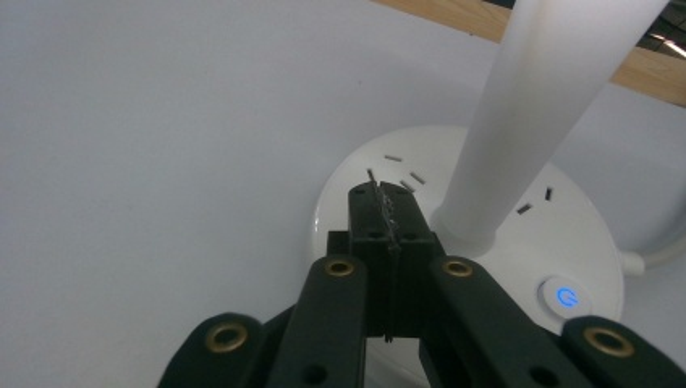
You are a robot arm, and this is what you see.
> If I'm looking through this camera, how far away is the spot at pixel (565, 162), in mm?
Approximately 195 mm
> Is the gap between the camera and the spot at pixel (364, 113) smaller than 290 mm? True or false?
True
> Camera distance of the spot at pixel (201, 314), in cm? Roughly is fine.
Approximately 15 cm
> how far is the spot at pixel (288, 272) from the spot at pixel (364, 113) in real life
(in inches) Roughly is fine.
Approximately 4 in
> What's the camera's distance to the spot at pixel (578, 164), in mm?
Approximately 195 mm
